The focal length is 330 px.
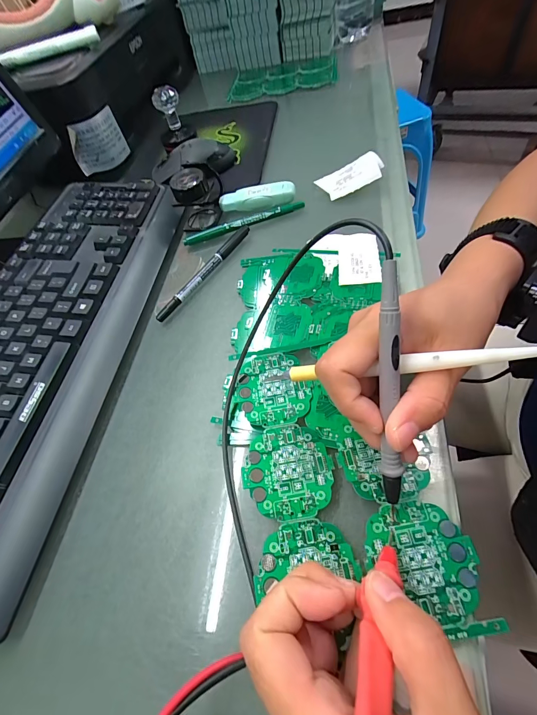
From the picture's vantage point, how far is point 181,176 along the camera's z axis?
0.35 meters

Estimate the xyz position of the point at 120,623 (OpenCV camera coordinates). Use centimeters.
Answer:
(-8.6, 15.4, 18.8)

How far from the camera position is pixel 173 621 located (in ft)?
0.60

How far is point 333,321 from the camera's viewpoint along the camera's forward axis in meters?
0.27

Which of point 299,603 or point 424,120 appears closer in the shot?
point 299,603

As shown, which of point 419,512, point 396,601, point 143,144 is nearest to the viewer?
point 396,601

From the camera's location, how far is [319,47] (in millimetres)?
589

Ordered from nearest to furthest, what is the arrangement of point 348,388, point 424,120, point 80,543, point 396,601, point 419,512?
point 396,601 < point 348,388 < point 419,512 < point 80,543 < point 424,120

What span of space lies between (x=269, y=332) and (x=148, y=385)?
0.11 m

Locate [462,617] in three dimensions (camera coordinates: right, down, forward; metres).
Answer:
(0.097, 0.130, 0.162)

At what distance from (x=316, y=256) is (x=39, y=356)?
0.26 m

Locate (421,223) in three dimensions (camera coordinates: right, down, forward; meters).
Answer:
(0.584, -0.513, 1.242)

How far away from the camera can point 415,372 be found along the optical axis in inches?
6.68

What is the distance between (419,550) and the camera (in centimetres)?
17.9

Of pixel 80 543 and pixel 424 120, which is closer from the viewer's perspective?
pixel 80 543

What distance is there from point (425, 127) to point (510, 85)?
0.70m

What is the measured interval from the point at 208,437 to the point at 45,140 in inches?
17.86

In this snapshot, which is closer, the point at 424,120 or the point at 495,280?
the point at 495,280

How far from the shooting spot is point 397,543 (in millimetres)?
182

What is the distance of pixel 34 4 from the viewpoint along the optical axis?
0.43m

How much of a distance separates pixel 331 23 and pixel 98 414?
74.4cm

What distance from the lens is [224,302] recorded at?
0.32 meters

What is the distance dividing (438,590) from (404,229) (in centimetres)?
29.7
